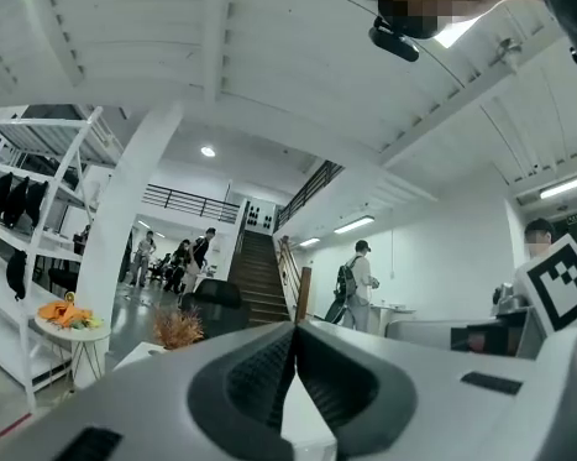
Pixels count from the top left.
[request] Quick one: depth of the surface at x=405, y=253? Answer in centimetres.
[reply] ~288.1 centimetres
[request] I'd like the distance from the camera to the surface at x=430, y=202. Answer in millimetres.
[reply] ~2594 millimetres
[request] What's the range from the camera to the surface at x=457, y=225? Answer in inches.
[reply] ~82.7 inches
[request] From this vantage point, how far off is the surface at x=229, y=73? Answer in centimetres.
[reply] ~141.5 centimetres
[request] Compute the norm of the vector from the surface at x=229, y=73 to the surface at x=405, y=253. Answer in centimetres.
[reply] ~350.5 centimetres
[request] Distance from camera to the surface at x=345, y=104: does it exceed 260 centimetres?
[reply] no
